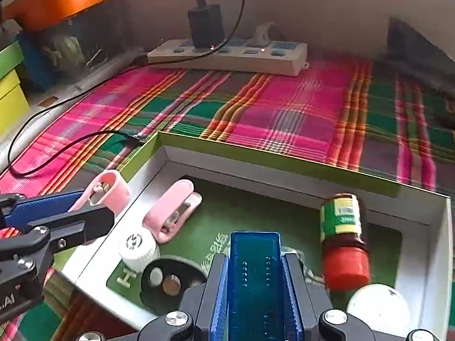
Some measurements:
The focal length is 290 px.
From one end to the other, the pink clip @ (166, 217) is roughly 4.6cm.
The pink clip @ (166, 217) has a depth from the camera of 19.1cm.
